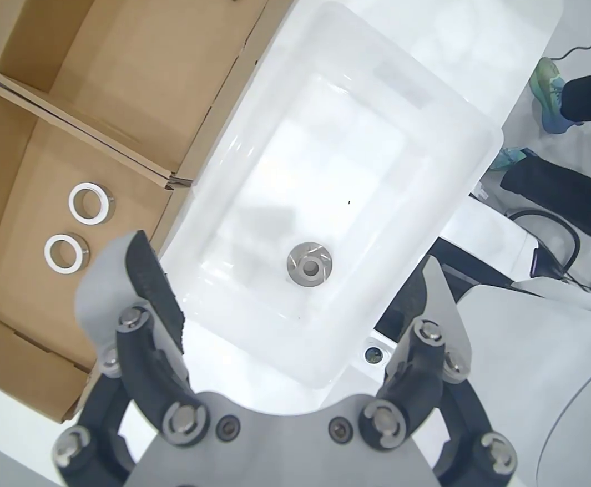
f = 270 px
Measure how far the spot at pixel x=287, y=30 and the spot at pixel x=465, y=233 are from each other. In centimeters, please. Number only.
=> 65.7
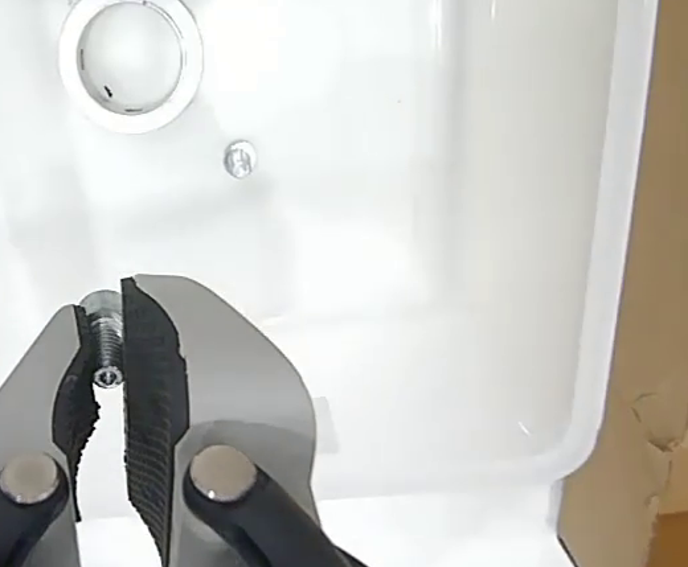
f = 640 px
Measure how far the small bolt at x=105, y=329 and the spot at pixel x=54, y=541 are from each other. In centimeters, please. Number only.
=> 5.1
